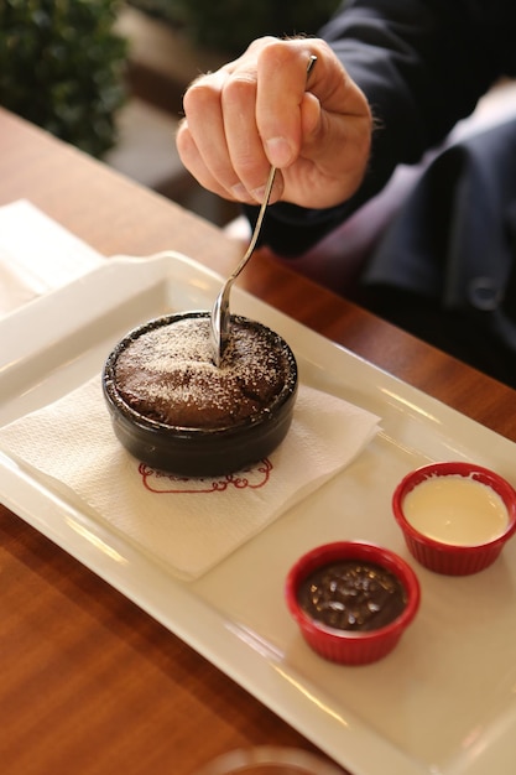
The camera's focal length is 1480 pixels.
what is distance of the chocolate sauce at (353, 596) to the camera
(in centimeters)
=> 62.0 cm.
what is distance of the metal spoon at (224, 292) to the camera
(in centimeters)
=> 71.4 cm.
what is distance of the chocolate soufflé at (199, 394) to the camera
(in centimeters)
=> 67.9 cm.
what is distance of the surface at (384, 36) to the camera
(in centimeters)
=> 92.1 cm.
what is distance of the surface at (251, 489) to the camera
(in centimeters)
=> 68.7 cm.
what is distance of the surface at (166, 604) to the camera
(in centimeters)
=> 63.0 cm.
